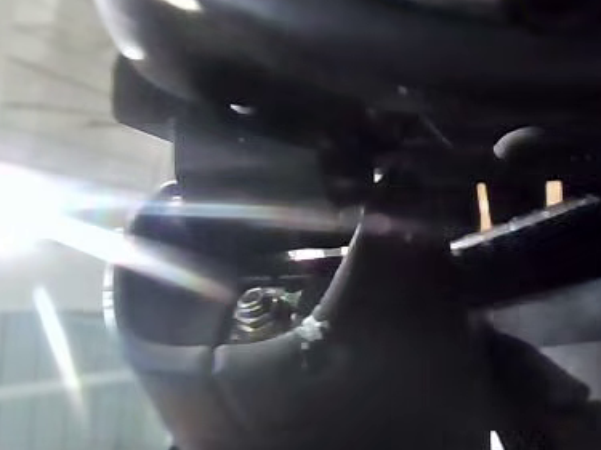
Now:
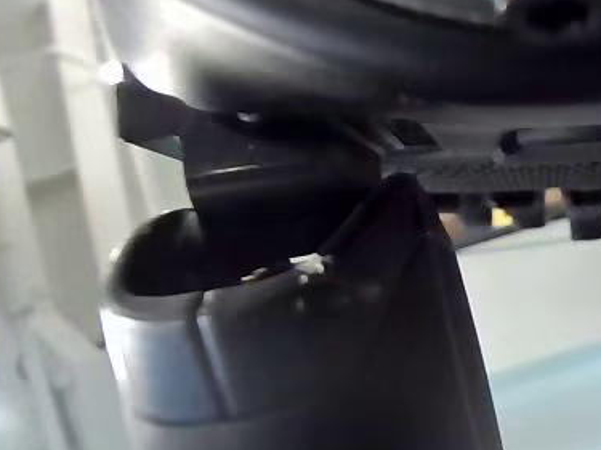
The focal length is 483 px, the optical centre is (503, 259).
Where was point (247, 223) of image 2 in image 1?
moved
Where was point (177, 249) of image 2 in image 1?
moved
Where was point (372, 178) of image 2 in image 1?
on the gripper
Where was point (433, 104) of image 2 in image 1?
on the gripper
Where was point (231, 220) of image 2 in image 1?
moved
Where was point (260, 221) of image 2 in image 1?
moved
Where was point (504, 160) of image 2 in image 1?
on the gripper
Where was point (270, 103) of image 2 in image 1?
on the gripper
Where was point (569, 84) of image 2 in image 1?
moved
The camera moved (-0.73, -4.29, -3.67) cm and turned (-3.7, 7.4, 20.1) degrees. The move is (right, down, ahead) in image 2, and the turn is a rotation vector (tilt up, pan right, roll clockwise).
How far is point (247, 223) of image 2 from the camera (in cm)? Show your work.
Same point in image 1: it moved, so can't triangulate
Depth by eye ≈ 7.5 cm
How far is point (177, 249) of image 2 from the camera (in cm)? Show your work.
Same point in image 1: it moved, so can't triangulate
Depth by eye ≈ 7.9 cm
